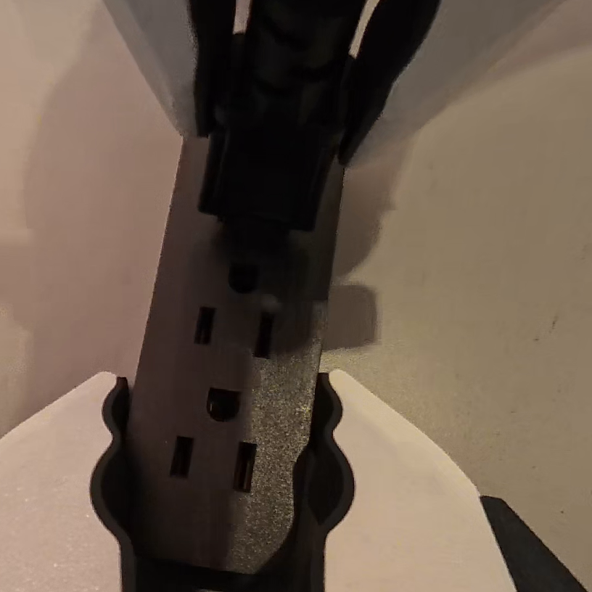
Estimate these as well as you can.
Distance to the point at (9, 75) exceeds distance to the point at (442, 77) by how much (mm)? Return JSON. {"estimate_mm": 80}
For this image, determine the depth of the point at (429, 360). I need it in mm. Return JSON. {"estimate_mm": 155}
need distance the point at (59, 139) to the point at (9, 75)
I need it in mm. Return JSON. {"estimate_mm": 26}
